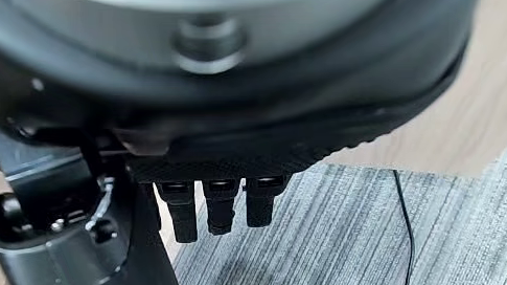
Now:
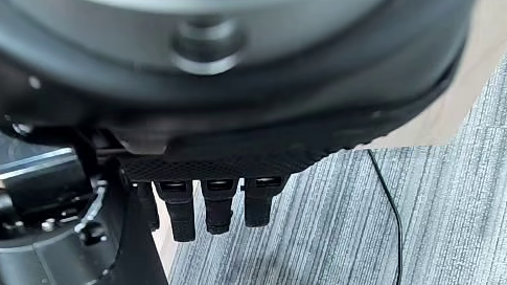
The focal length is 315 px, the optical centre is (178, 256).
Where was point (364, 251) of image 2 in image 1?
[372, 271]
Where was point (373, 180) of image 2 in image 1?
[393, 202]
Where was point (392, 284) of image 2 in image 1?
out of view
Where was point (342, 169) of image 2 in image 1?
[364, 185]
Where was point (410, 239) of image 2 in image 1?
[419, 266]
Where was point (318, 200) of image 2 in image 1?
[335, 213]
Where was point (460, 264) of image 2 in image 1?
out of view
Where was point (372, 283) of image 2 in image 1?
out of view
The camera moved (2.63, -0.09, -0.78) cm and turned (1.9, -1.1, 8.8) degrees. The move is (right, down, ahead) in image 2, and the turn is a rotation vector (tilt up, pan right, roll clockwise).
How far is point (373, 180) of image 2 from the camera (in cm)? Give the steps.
Same point in image 1: (393, 202)
Lens distortion: small
Without the rotation = (393, 202) rotated by (-1.9, 1.1, -8.8) degrees = (390, 179)
Disparity in x = 390 - 373 = 17 px
Pixels from centre = 390 - 178 = 212 px
Depth = (focal length * move right - pixels from centre * move ahead) / disparity = (315 * 2.63 - 212 * (-0.78)) / 17 = (828.45 - (-165.36)) / 17 = 993.81 / 17 = 58.5 cm
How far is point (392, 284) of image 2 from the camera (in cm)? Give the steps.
Same point in image 1: out of view, so can't triangulate
Depth ≈ 54.0 cm
